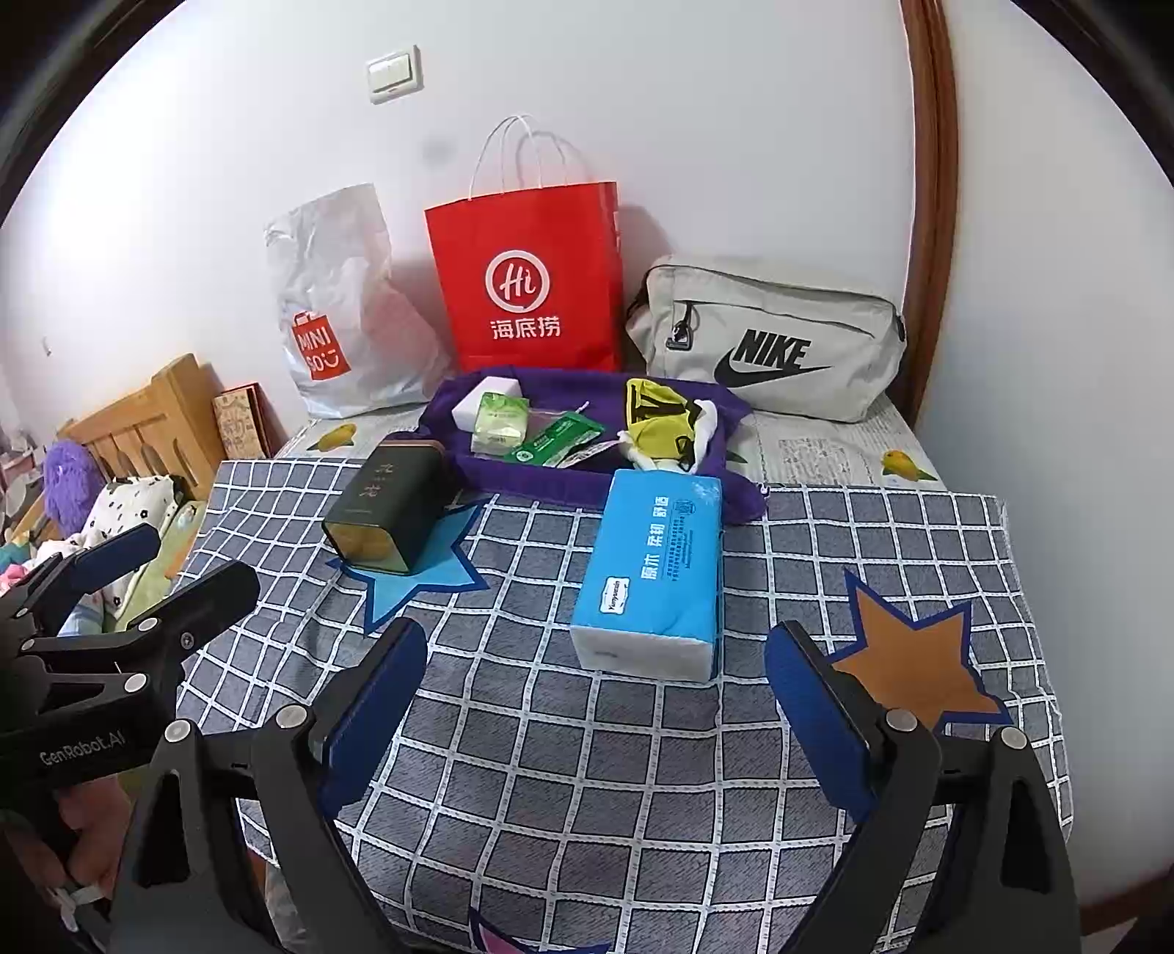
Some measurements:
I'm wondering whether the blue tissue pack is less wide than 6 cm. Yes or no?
no
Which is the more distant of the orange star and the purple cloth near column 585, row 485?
the purple cloth
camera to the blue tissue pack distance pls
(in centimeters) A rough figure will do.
26 cm
